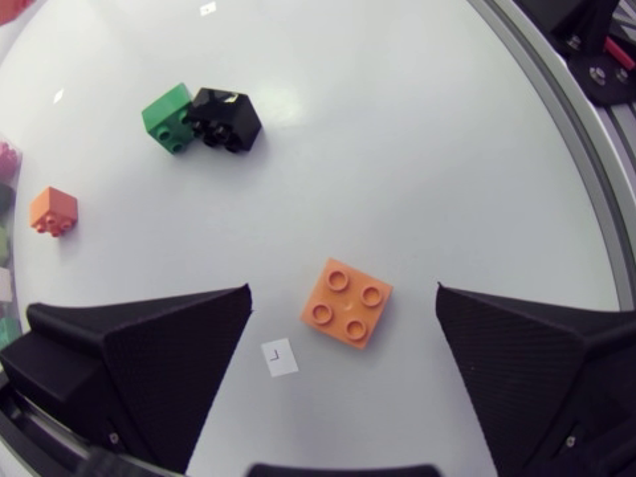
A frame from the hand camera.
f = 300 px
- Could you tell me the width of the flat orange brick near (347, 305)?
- 3.1 cm
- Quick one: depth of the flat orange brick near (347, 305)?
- 12.7 cm
